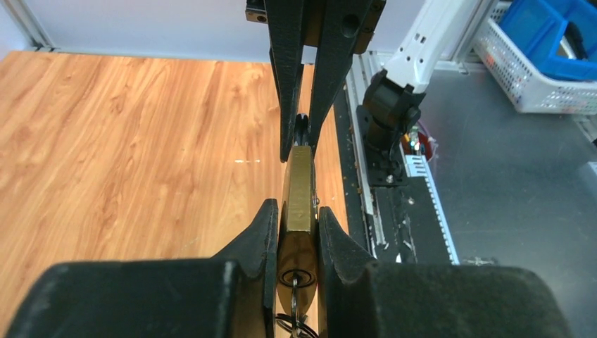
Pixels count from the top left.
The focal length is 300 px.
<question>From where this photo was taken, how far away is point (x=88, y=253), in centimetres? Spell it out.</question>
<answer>Forty-two centimetres.</answer>
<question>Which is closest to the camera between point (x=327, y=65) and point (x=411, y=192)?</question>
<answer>Point (x=327, y=65).</answer>
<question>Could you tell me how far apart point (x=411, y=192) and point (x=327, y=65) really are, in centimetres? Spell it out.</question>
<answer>Forty-two centimetres.</answer>
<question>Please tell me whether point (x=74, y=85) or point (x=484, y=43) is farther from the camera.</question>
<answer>Point (x=484, y=43).</answer>
